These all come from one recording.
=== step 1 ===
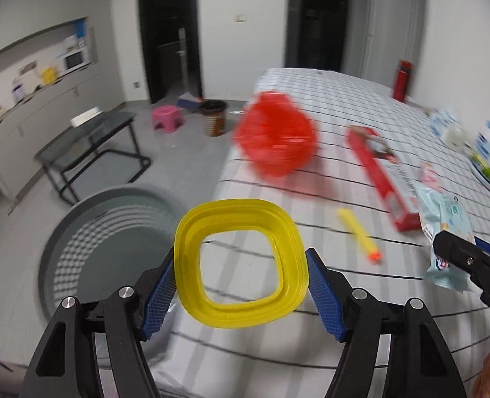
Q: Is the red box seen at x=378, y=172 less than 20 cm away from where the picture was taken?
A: no
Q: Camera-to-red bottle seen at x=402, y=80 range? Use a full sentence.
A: Relative to the camera, the red bottle seen at x=402, y=80 sits at a depth of 57.9 cm.
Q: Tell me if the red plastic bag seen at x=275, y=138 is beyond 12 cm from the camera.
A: yes
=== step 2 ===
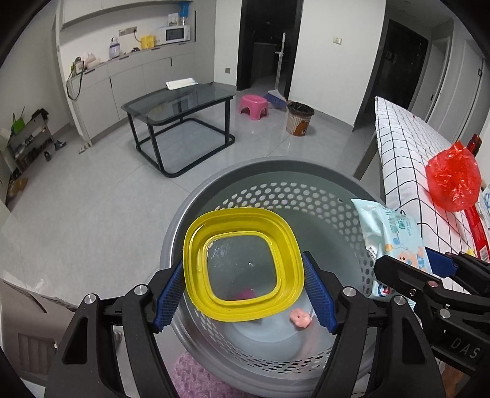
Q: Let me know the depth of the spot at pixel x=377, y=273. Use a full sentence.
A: Along the camera's viewing axis, the spot at pixel x=377, y=273 is 9.7 cm out.
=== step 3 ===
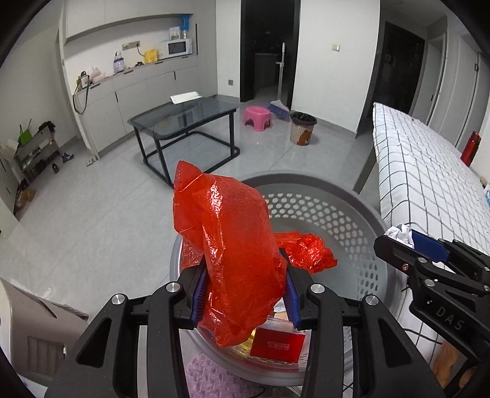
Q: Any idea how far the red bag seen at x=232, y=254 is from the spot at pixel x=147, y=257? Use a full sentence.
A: The red bag seen at x=232, y=254 and the spot at pixel x=147, y=257 are 103.6 cm apart.
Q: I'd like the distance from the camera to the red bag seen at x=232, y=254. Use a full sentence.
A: The distance between the lens and the red bag seen at x=232, y=254 is 8.0 cm.
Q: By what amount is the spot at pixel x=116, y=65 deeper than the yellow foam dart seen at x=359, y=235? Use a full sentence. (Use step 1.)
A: The spot at pixel x=116, y=65 sits deeper in the scene than the yellow foam dart seen at x=359, y=235, by 186.4 cm.
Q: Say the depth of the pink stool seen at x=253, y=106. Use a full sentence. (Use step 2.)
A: Along the camera's viewing axis, the pink stool seen at x=253, y=106 is 170.4 cm out.
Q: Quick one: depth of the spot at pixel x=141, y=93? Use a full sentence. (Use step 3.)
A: Measured from the camera, the spot at pixel x=141, y=93 is 161.8 cm away.
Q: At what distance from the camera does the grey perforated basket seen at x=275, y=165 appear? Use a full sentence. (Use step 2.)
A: By my estimate, the grey perforated basket seen at x=275, y=165 is 23.7 cm from the camera.
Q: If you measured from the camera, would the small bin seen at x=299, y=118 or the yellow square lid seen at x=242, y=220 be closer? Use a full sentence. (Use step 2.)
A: The nearer to the camera, of the small bin seen at x=299, y=118 and the yellow square lid seen at x=242, y=220, is the yellow square lid.
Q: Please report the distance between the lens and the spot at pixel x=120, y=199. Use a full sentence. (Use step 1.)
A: In camera coordinates, the spot at pixel x=120, y=199 has a depth of 30.1 cm.
